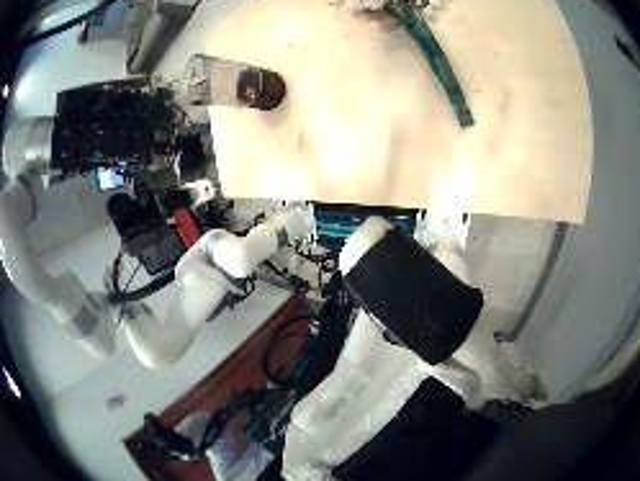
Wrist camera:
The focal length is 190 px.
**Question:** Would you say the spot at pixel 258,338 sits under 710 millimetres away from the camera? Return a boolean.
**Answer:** False

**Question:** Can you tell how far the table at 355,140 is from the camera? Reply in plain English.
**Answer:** It's 419 millimetres away.

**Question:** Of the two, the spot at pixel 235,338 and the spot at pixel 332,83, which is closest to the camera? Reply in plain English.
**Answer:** The spot at pixel 332,83, I think.

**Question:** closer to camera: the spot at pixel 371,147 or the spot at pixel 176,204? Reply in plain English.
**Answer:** That would be the spot at pixel 176,204.

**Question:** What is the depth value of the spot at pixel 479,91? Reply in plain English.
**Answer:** It's roughly 237 millimetres from the lens.

